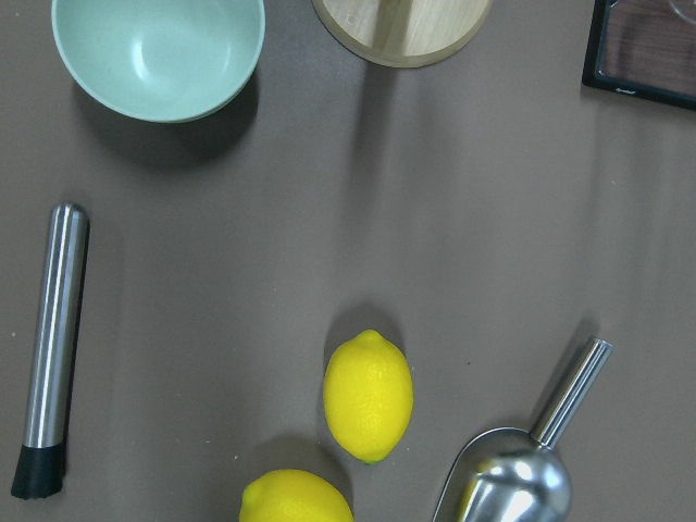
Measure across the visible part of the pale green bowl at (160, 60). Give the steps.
Actual span ≈ 12.2 cm
Edges: (64, 60), (257, 60)
Span in the image = 257 - 64 = 193 px
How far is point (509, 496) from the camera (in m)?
0.38
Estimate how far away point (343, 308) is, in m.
0.39
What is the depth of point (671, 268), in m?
0.42
